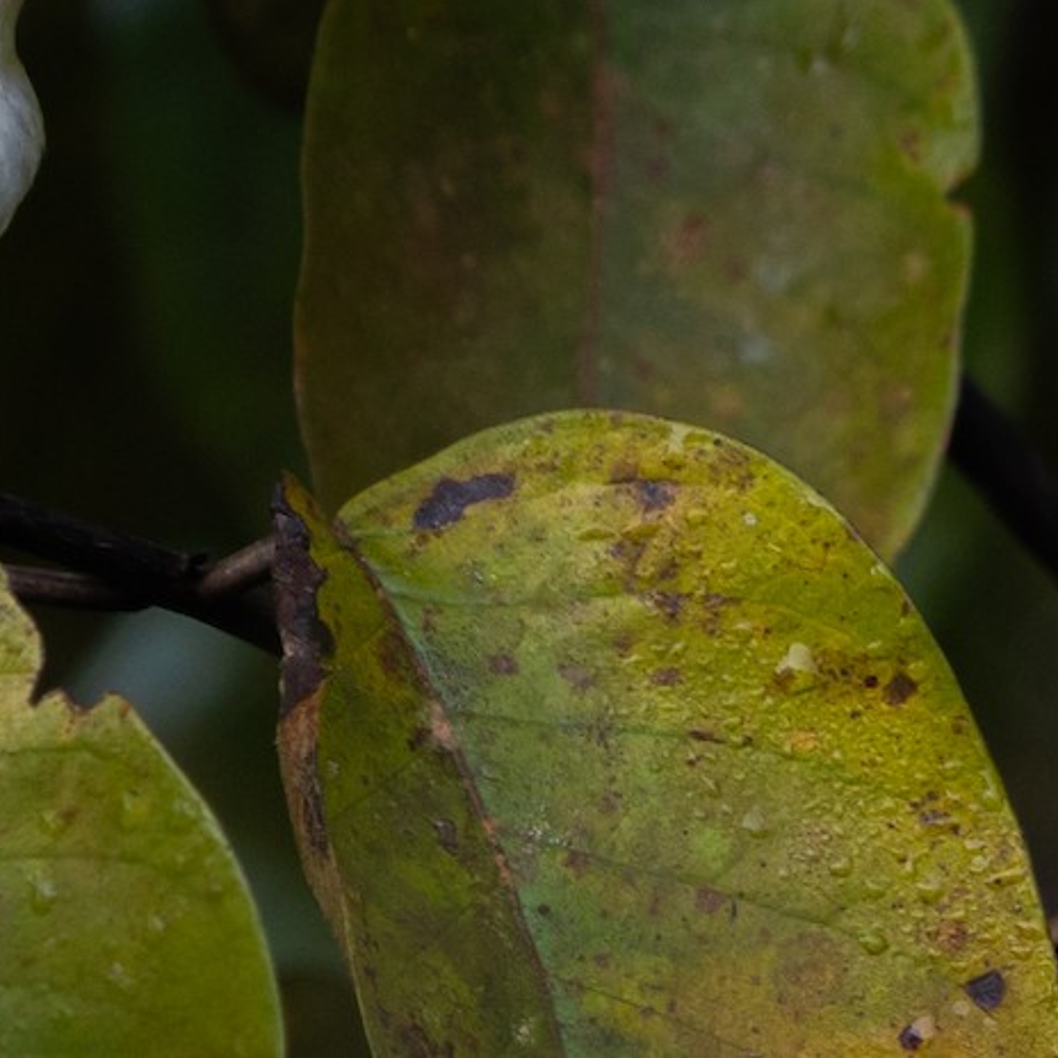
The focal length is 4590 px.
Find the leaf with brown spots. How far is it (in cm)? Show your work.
Position in the image: (637, 178)
Edge pixels: (308, 128), (965, 226)
Size in the image = √((965 - 308)² + (226 - 128)²) = 664 px
Actual size ≈ 8.3 cm
Distance from the camera = focal length × actual size / size in the image = 4590 × 8.3 / 664 = 57.4 cm
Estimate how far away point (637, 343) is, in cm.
56.8
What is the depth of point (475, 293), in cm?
56.3
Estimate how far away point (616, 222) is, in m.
0.575
